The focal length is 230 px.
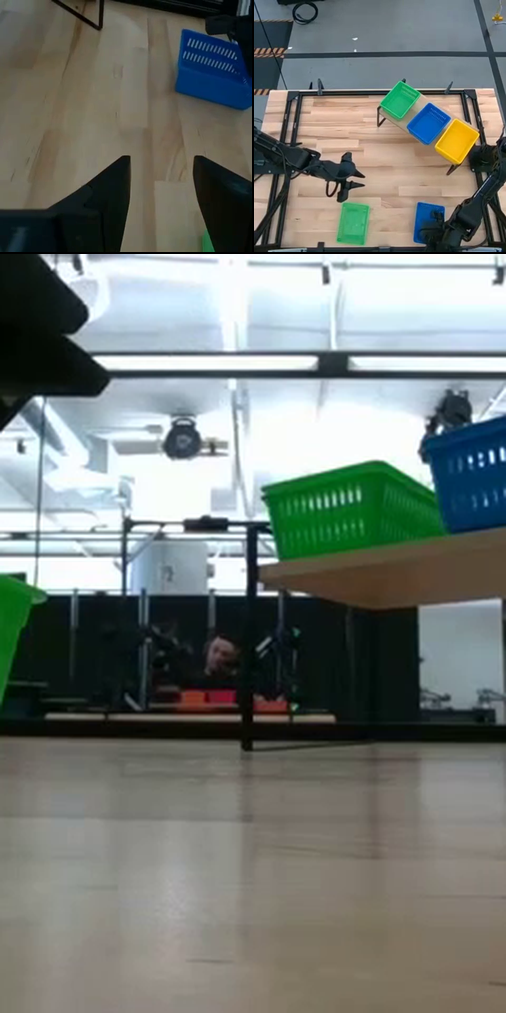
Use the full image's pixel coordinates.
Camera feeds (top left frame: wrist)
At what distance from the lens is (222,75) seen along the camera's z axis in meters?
0.413

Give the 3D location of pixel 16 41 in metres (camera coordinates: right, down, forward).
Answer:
(-0.180, -0.140, 0.391)

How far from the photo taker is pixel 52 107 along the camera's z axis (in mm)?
319

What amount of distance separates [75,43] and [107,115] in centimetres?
17.3

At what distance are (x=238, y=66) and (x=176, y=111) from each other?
0.172m

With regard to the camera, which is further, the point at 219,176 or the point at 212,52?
the point at 212,52

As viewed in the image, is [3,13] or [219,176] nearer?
[219,176]

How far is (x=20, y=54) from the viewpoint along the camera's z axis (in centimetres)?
37.3

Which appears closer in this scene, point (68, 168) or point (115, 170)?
point (115, 170)

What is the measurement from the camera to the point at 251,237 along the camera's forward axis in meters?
0.058

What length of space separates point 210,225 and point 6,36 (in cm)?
43.0

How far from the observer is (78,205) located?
6.1 cm

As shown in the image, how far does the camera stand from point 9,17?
42.7 cm

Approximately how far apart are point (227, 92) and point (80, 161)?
9.57 inches

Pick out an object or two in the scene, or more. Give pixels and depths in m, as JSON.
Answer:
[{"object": "blue basket", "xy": [223, 59], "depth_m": 0.409}]

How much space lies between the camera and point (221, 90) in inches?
13.53

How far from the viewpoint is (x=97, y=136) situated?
0.985ft

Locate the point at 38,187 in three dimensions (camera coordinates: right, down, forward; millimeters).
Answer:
(-94, 66, 250)
